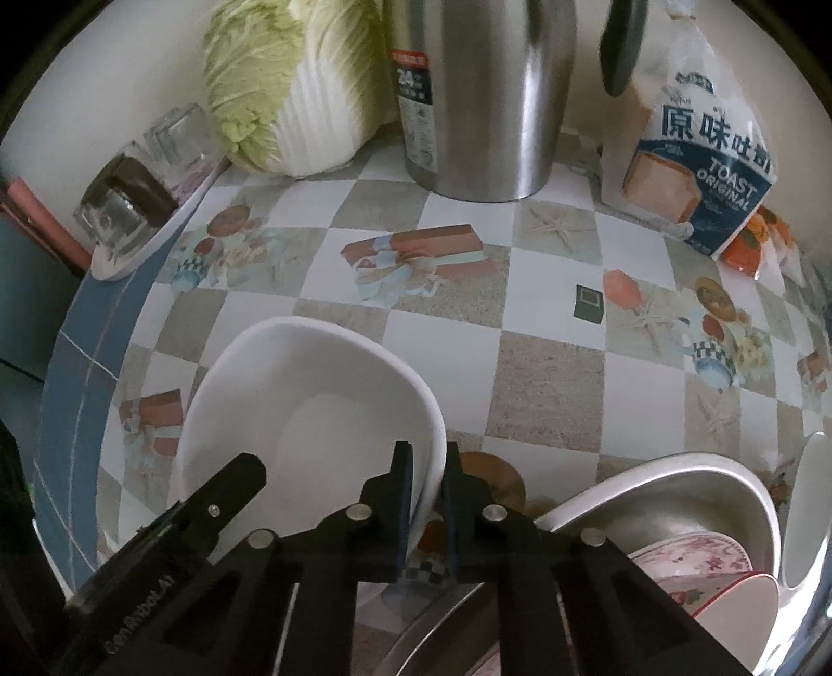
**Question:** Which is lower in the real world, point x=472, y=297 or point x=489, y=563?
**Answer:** Point x=472, y=297.

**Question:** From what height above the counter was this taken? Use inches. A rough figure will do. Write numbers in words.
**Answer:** Seven inches.

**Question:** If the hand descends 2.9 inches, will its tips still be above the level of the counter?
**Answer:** No.

